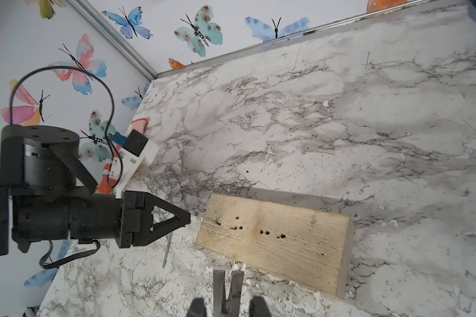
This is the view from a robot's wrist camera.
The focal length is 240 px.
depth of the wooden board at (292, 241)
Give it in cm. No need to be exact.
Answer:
That's 28 cm.
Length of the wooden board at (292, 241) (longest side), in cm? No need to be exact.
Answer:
close to 20 cm
